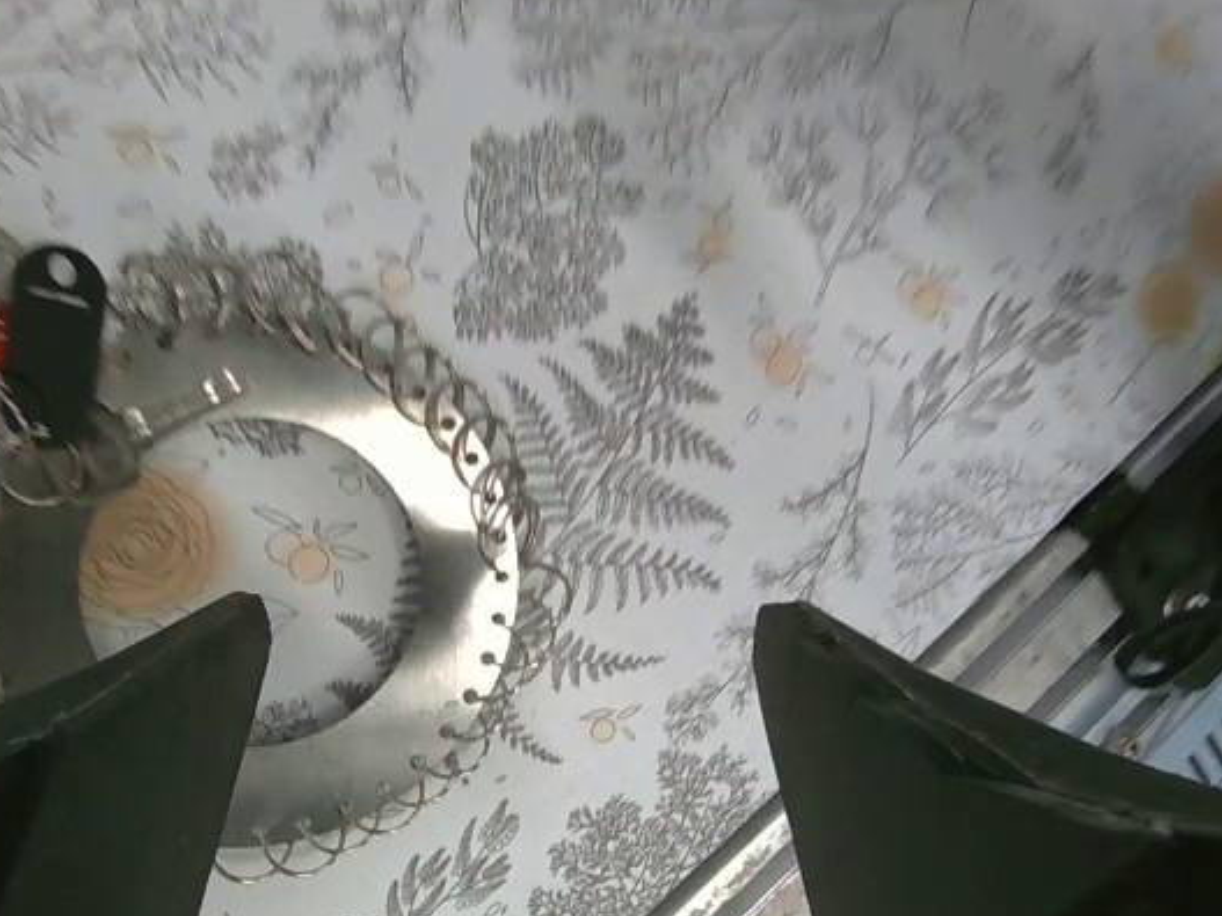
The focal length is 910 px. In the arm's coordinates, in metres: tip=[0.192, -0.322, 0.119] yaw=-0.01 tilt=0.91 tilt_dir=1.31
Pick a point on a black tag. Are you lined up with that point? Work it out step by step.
Black tag: at (56, 300)
Going straight down, the gripper lands at: (398, 571)
Gap right in the image ≈ -0.083 m
Gap up in the image ≈ 0.066 m
Image right, in the arm's axes = (cos(yaw), sin(yaw)) = (cos(-0.01), sin(-0.01)) = (1.000, -0.010)
Image up, in the arm's axes = (-sin(yaw), cos(yaw)) = (0.010, 1.000)
Move = gap right × image right + gap up × image up = -0.083 × (1.000, -0.010) + 0.066 × (0.010, 1.000) = (-0.082, 0.067) m
Goal = tip + move = (0.192, -0.322) + (-0.082, 0.067) = (0.110, -0.255) m
Length of the move = √((-0.082)² + 0.067²) = 0.106 m
Lined up (within 0.02 m)? 0.106 ≥ 0.02, so no
